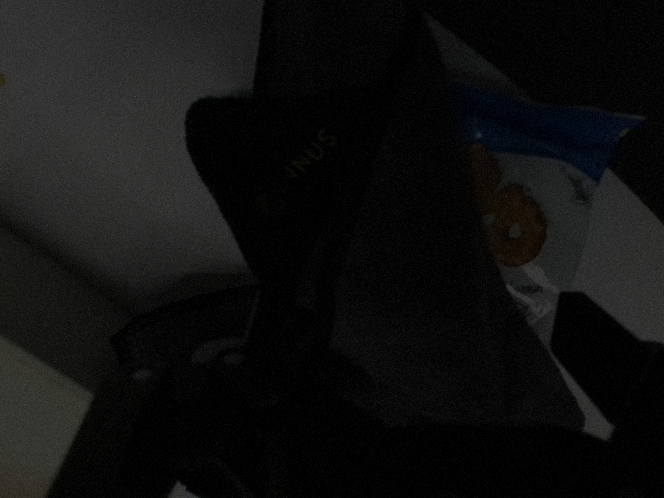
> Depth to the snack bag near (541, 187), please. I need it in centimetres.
21.4 cm
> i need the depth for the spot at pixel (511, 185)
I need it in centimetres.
21.3 cm
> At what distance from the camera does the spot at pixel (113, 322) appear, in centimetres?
20.6 cm
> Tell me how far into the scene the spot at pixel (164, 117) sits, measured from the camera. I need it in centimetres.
20.0 cm
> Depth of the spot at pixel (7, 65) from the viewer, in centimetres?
18.6 cm
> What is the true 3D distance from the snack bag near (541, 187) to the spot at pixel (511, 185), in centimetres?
1.3 cm
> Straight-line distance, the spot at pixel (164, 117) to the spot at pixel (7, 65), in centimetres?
5.8 cm
